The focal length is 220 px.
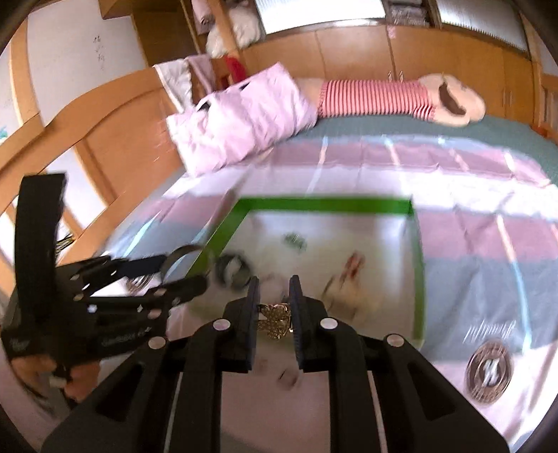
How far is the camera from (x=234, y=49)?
0.926 metres

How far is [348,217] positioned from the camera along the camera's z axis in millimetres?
317

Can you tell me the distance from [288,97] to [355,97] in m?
0.321

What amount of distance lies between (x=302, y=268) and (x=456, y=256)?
23.6cm

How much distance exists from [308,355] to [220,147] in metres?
0.698

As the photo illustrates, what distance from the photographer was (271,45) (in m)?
0.913

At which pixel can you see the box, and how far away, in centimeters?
(325, 204), 31.7 centimeters

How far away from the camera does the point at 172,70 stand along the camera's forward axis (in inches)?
23.94

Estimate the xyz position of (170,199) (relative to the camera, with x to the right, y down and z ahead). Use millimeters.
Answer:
(-329, -82, 606)

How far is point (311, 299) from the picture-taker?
0.328ft

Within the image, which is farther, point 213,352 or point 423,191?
point 423,191

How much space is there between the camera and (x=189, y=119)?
0.671m

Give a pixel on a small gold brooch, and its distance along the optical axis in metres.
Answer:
[275,320], 0.115 metres

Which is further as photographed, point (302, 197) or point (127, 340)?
point (302, 197)

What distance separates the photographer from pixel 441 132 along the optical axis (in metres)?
0.558

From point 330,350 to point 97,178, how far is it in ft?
2.310

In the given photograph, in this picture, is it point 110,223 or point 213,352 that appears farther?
point 110,223

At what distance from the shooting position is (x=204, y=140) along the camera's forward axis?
0.677m

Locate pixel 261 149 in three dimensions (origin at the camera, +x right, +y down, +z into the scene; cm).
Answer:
(-5.9, -25.9, 70.2)
